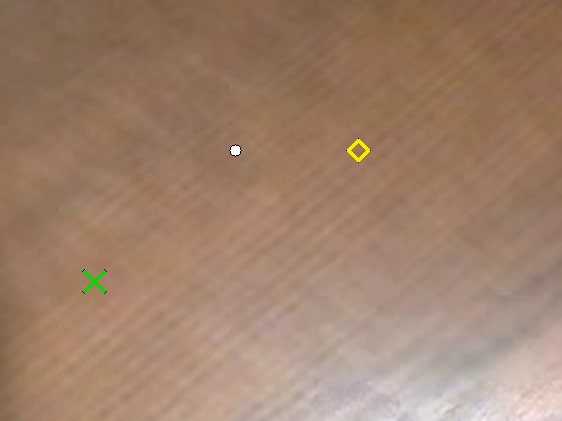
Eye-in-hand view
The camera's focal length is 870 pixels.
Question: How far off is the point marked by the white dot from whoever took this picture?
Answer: 17.8 cm

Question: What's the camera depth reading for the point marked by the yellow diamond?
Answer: 18.9 cm

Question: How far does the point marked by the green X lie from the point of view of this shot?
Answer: 16.3 cm

